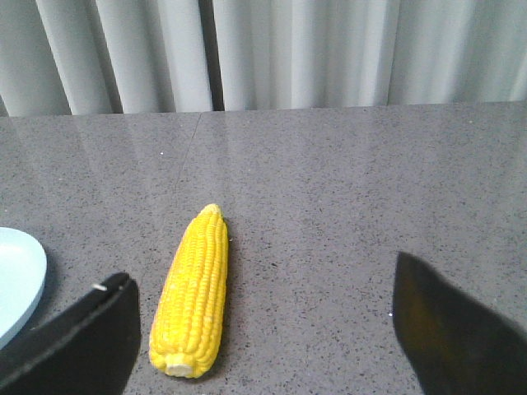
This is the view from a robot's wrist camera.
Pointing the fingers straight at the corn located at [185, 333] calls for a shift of 0.056m to the left and 0.121m down.
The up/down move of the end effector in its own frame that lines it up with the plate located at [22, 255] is 0.129m down.
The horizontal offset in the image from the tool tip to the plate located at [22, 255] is 0.236m to the left.
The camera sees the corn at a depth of 0.280m.
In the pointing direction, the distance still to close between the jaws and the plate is 0.249m.
